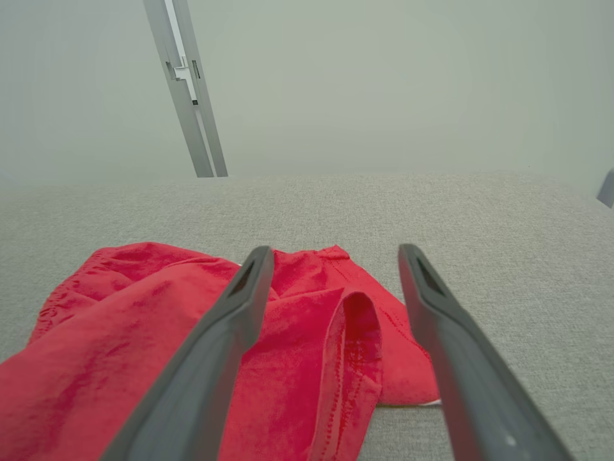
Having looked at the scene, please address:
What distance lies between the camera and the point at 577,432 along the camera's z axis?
0.157m

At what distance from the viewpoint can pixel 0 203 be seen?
46.2 centimetres

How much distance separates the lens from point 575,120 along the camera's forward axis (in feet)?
2.148

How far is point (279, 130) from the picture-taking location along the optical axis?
28.59 inches

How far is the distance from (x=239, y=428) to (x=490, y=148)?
0.774m

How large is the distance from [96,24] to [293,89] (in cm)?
41.7

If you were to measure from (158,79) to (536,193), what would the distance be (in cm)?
73.8

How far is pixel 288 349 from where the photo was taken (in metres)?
0.169

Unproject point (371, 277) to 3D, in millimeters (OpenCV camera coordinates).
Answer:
(52, 38, 253)

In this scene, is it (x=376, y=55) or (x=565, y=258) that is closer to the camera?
(x=565, y=258)

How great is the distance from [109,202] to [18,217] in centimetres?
11.3

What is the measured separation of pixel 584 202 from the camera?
356 mm

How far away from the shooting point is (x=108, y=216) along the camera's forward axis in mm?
386

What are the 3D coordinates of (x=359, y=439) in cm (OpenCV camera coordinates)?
(2.7, 10.8, 16.0)

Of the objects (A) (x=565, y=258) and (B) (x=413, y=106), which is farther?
(B) (x=413, y=106)

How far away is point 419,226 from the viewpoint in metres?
0.314

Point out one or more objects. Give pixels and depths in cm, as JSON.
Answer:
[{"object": "red cloth", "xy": [126, 320], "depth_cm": 16.7}]

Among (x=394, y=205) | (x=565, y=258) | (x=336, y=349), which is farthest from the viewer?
(x=394, y=205)
